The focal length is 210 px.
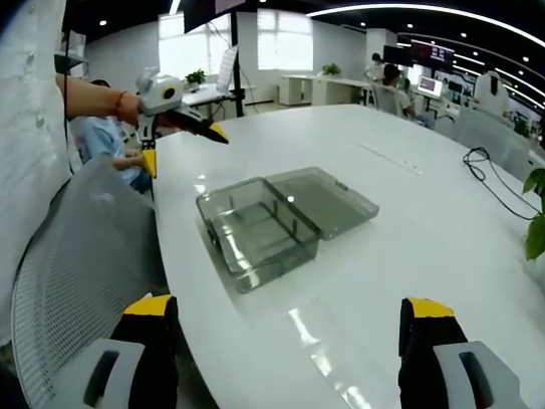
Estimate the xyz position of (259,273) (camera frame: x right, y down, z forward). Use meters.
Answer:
(-0.015, 0.074, 0.219)

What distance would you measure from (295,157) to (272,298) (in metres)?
0.38

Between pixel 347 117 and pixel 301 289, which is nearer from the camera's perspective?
pixel 301 289

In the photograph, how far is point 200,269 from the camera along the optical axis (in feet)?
0.85

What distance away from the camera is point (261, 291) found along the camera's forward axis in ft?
0.76

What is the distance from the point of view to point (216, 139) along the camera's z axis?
0.37m

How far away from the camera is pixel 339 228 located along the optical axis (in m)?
0.26

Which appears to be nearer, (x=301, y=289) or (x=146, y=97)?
(x=301, y=289)

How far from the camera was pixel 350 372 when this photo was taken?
14.5 centimetres

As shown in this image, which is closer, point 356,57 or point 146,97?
point 146,97

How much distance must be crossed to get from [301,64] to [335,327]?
5.89 metres

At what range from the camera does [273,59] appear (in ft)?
14.32

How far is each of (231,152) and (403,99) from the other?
73.97 inches

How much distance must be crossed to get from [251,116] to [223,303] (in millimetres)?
858

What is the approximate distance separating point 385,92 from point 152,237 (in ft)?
7.26

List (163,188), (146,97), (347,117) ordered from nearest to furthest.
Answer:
(146,97), (163,188), (347,117)

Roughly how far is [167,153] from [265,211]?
454 millimetres

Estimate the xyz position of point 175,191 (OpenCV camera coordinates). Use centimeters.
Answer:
(-20.7, -2.8, 41.8)

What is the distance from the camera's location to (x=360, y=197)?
0.32 metres

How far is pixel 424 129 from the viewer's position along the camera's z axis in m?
0.82

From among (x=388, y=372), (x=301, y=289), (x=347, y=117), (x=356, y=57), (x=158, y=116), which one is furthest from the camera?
(x=356, y=57)

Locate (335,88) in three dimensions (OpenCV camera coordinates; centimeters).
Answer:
(118.0, -223.9, 353.8)

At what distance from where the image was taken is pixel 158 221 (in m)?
0.34
